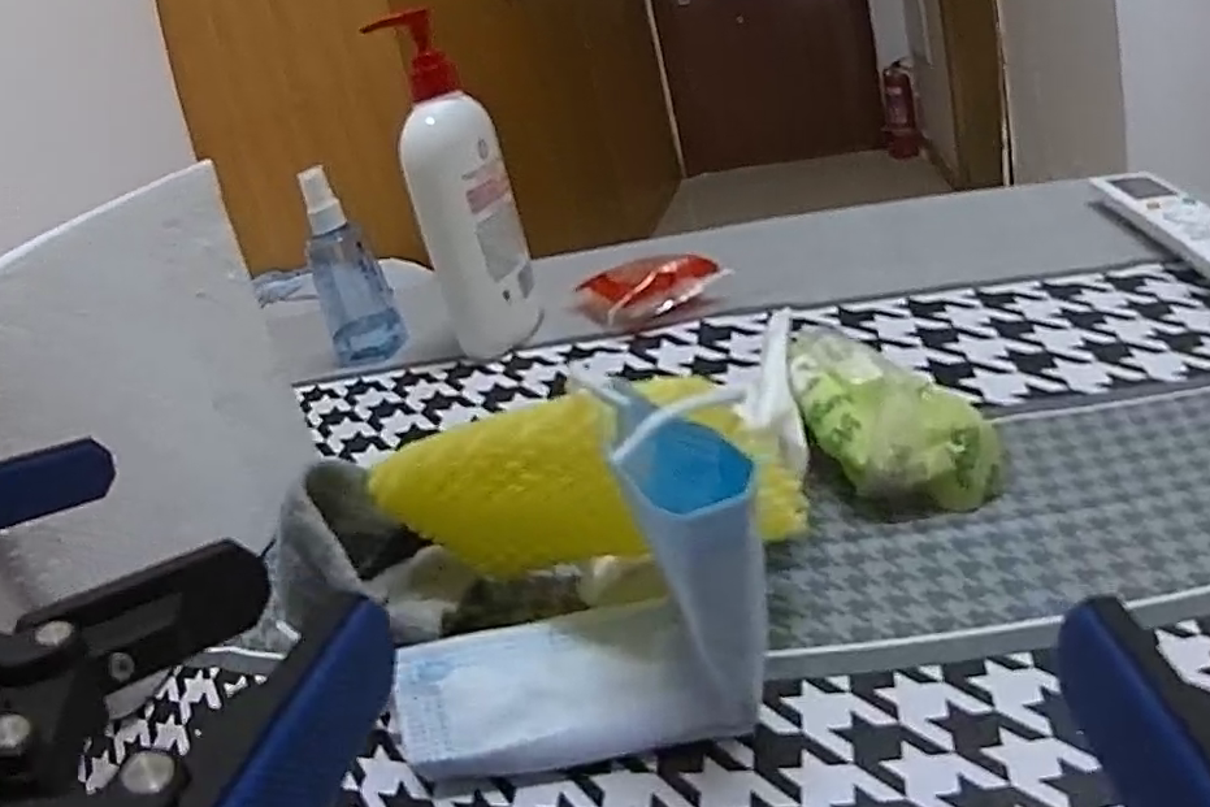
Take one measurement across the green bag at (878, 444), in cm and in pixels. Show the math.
Real size ~ 4.5 cm
Edges: (852, 495), (916, 373)
Apparent size = sqrt((916 - 852)**2 + (495 - 373)**2) = 138 px
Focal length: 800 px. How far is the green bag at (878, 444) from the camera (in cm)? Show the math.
Distance = focal length * real size / apparent size = 800 * 4.5 / 138 = 26.1 cm
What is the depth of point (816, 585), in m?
0.235
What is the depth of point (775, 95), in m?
3.764
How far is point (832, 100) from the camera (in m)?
3.746
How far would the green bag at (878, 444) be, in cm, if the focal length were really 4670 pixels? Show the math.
Distance = focal length * real size / apparent size = 4670 * 4.5 / 138 = 152.3 cm
